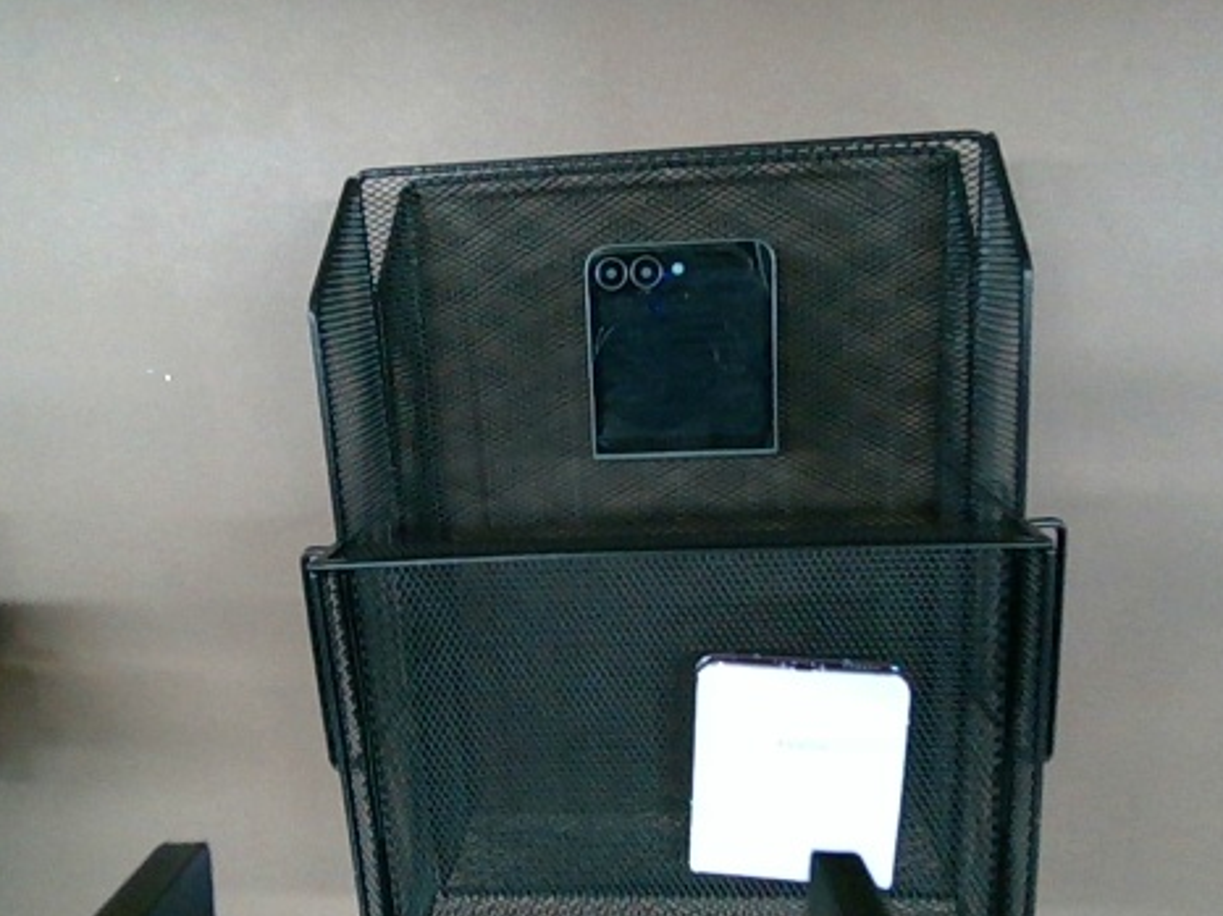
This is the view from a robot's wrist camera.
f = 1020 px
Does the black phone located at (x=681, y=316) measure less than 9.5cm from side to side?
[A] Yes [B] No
A
